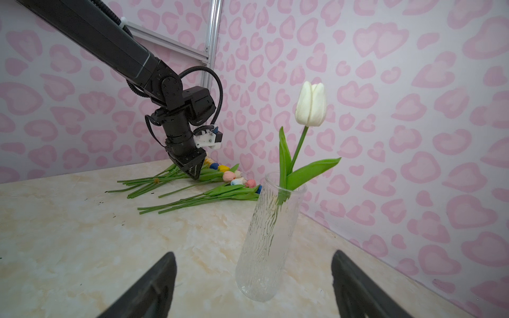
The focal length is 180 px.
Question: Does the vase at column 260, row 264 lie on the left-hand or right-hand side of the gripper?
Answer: right

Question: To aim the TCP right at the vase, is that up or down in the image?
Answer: down

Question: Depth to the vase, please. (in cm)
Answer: 28.7

